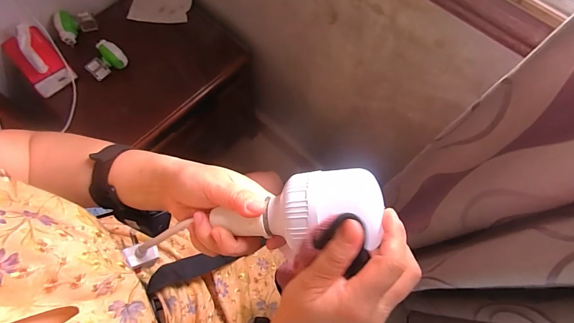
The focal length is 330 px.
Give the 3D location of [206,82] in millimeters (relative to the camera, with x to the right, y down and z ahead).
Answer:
(-192, -188, 795)

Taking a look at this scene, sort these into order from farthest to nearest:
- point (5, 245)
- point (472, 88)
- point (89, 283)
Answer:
point (472, 88) → point (89, 283) → point (5, 245)

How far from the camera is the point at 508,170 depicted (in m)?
0.36

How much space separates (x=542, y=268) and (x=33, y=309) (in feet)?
1.34

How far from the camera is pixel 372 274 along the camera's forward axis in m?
0.22

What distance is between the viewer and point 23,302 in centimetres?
23.3

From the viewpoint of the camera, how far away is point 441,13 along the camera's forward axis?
0.44 meters

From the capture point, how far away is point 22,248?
23.1cm

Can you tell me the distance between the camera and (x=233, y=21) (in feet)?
2.96

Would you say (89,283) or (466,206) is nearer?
(89,283)

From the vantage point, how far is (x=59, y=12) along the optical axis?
802 mm

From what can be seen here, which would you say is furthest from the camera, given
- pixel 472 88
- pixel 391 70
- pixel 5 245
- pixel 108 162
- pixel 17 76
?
pixel 17 76

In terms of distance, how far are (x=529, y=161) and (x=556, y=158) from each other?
3.4 cm

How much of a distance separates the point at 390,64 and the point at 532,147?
0.939 feet

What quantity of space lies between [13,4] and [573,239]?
1.03 metres

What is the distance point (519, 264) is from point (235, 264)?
40.9 cm

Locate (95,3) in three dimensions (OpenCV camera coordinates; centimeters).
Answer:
(-49.3, -40.6, 85.4)

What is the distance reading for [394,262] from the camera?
0.22 m

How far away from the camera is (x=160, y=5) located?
88.2 centimetres

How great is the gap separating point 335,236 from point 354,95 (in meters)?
0.53

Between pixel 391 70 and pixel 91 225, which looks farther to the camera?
pixel 391 70

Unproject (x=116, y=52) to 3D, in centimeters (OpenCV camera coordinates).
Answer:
(-39.5, -25.2, 76.9)

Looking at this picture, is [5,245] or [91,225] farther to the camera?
[91,225]
